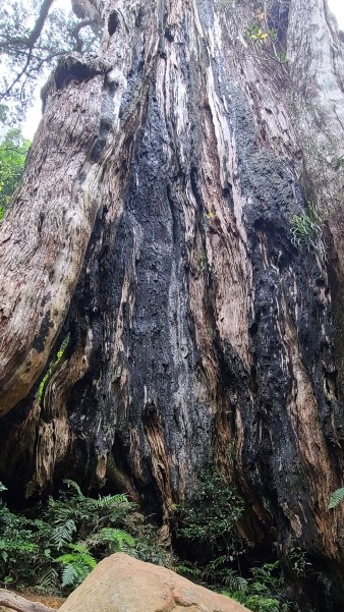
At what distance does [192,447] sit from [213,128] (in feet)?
20.7

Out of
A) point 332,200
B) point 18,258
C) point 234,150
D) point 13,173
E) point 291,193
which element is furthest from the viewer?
point 13,173

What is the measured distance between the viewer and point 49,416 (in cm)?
595

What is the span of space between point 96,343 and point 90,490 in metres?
2.08

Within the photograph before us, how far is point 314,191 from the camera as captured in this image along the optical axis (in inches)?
282

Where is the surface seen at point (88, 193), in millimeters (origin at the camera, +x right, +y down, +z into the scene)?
(-1123, -1439, 6691)

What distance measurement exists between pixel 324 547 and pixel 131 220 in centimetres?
597

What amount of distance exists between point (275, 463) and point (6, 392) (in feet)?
11.9

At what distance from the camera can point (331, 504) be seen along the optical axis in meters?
4.21

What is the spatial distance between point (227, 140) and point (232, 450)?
6.03 meters

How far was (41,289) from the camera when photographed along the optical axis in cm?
556

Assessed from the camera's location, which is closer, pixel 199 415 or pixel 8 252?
pixel 8 252

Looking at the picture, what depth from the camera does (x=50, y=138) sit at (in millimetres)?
7274

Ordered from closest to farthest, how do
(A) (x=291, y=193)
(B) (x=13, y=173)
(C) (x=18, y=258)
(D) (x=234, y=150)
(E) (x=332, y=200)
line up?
(C) (x=18, y=258), (E) (x=332, y=200), (A) (x=291, y=193), (D) (x=234, y=150), (B) (x=13, y=173)

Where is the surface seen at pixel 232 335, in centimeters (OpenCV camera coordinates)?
(95, 50, 735)

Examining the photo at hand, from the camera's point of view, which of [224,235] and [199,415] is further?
[224,235]

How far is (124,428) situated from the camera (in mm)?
6679

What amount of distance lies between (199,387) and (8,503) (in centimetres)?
324

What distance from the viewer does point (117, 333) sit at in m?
7.20

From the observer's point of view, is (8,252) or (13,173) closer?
(8,252)

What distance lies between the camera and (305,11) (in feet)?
36.0

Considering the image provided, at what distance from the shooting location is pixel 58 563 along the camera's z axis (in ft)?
15.4

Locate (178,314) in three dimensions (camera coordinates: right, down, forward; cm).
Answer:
(11, 18, 788)
